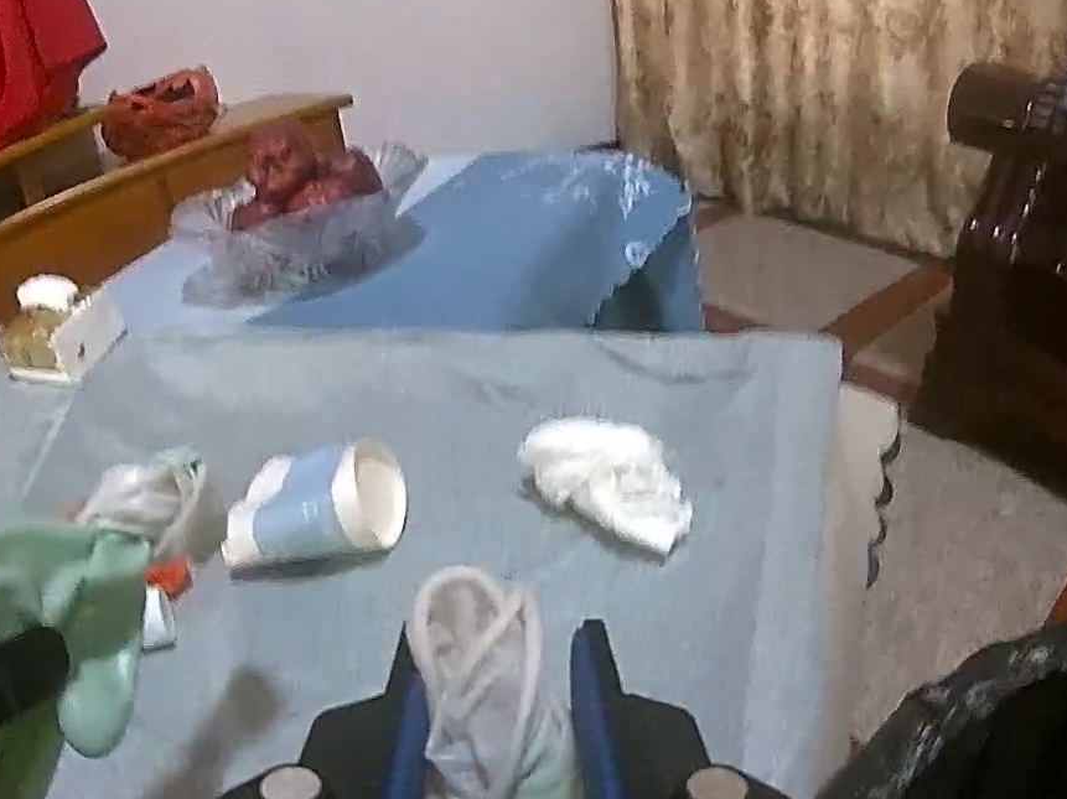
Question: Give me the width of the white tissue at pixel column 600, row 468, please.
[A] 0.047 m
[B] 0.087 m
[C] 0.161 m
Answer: A

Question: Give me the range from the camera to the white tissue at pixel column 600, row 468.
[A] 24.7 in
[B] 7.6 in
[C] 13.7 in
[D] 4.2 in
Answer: C

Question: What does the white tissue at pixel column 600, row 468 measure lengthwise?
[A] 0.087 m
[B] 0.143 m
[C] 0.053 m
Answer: A

